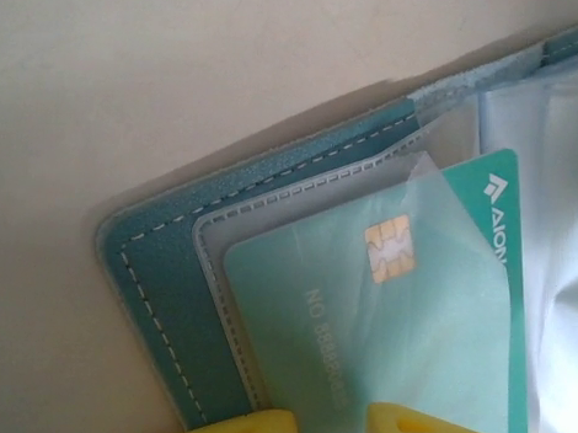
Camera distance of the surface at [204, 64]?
7.0 centimetres
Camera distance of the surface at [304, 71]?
8.0 centimetres
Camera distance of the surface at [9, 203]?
6.1 centimetres
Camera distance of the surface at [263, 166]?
7.8 centimetres
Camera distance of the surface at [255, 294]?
8.0 centimetres
